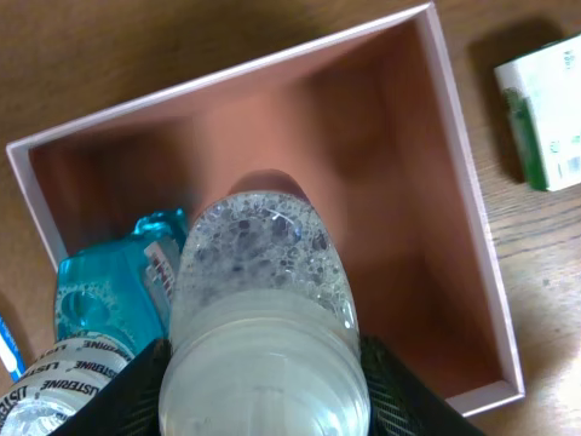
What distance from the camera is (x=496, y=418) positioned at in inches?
12.04

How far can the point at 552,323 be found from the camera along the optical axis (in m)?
0.297

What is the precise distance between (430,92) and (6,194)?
0.269 meters

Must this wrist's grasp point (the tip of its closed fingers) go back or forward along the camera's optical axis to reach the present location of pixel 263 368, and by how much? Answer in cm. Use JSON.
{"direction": "back", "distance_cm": 2.5}

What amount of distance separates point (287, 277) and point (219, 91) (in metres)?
0.142

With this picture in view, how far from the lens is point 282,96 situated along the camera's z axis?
257mm

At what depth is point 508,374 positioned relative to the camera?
20.3cm

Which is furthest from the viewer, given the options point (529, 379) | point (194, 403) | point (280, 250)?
point (529, 379)

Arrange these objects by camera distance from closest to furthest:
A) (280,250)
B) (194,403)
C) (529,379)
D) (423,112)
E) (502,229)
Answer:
(194,403) < (280,250) < (423,112) < (502,229) < (529,379)

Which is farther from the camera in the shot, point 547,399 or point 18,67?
point 547,399

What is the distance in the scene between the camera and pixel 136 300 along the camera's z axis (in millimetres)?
137

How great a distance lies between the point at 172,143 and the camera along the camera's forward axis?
257mm

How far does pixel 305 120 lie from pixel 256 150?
0.038 m

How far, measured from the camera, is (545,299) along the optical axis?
0.293 metres

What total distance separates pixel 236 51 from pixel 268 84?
1.68 inches

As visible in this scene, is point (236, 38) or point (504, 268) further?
point (504, 268)

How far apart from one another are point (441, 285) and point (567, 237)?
0.105 metres

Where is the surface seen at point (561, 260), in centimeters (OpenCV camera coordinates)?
(19.4, 3.1, 28.9)

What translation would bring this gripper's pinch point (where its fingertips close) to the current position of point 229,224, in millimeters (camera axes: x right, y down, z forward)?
(-10, -32, 2)

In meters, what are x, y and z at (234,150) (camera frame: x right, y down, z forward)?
(-0.038, -0.045, 0.261)

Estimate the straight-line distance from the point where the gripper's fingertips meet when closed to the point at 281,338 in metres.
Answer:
0.025

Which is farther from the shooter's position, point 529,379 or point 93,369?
point 529,379

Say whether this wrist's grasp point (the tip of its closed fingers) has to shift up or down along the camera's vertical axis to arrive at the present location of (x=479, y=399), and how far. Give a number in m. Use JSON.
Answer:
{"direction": "down", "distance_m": 0.058}

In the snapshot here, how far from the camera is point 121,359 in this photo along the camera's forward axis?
4.68 inches

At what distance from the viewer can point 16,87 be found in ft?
0.802

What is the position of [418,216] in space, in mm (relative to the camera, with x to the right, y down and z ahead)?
(84, -1, 266)

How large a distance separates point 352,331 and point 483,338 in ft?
0.538
